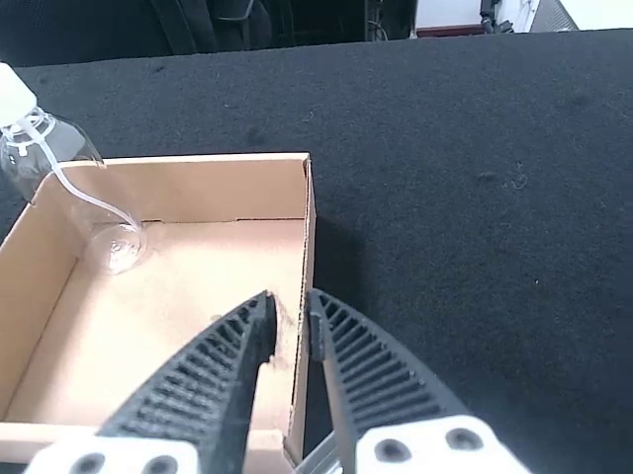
What is the depth value of the spot at pixel (40, 171)?
approx. 21 cm
What is the depth value of the spot at pixel (28, 106)?
approx. 20 cm
What is the depth value of the spot at pixel (250, 207)?
approx. 27 cm
What is the depth value of the spot at pixel (498, 220)?
approx. 26 cm
